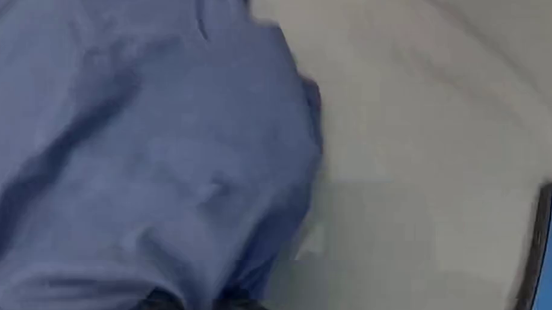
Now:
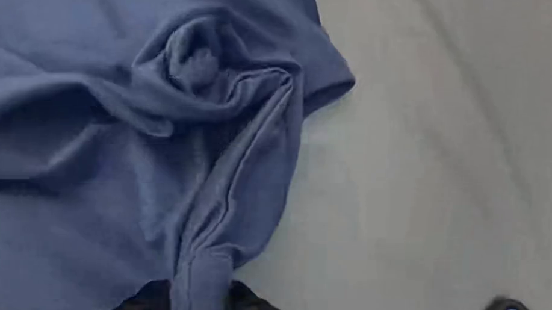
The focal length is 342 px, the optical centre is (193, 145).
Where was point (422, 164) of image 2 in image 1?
[433, 96]
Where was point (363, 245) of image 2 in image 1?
[404, 177]
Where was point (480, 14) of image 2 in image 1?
out of view
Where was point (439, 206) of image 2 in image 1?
[460, 124]
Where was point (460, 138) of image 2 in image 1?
[459, 63]
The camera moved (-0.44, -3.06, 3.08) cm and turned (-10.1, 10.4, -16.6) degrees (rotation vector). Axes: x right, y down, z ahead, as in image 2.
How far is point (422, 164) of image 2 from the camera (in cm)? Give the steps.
Same point in image 1: (433, 96)
Lens distortion: too large to triangulate
Depth by eye ≈ 14.3 cm
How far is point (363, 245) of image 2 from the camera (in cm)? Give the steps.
Same point in image 1: (404, 177)
Lens distortion: too large to triangulate
Depth by eye ≈ 13.5 cm
